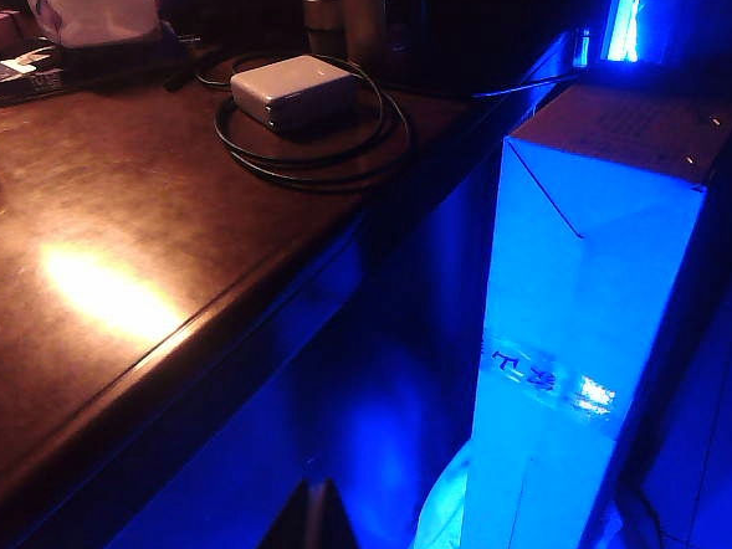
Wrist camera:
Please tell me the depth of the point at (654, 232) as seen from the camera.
12.7 in
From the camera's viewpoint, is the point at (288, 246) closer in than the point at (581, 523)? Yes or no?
yes
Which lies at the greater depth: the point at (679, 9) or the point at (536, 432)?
the point at (679, 9)
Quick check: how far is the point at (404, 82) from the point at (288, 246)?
9.9 in
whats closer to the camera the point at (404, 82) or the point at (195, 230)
the point at (195, 230)
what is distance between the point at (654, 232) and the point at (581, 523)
11.7 in
